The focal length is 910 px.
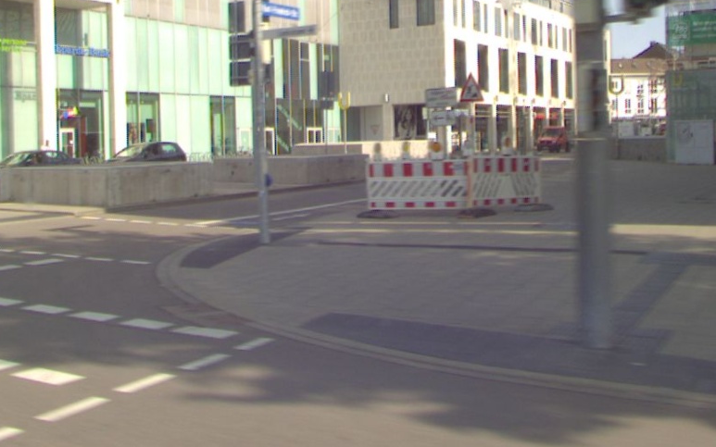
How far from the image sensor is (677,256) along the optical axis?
37.2ft

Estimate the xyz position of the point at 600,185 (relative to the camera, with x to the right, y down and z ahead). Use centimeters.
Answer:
(182, -29, 698)

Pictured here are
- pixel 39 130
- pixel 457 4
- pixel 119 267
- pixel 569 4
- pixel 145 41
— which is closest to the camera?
pixel 569 4

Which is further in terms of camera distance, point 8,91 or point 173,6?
point 173,6

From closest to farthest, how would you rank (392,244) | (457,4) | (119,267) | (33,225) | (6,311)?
(6,311)
(119,267)
(392,244)
(33,225)
(457,4)

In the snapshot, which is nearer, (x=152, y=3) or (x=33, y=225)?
(x=33, y=225)

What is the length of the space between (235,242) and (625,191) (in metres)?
14.1

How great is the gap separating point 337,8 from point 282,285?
6885 cm

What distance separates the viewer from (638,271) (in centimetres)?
1047

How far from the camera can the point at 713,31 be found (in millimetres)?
61603

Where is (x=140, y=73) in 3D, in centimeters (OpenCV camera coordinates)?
(-1370, -906, 5597)

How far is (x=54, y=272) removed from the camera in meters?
11.3

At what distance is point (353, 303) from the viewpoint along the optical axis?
29.6 feet

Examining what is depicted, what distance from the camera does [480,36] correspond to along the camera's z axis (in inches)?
3083

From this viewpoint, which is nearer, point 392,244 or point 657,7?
point 657,7

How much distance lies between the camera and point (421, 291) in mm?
9544

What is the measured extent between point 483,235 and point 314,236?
2.73m

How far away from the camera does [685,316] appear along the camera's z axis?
8.15 meters

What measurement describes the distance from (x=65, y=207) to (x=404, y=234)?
889 centimetres

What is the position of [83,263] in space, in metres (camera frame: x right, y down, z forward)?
(-3.70, 0.51, 12.18)

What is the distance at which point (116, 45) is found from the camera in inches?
1949

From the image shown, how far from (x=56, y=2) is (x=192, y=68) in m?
13.0

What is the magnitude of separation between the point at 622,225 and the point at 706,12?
53547 mm
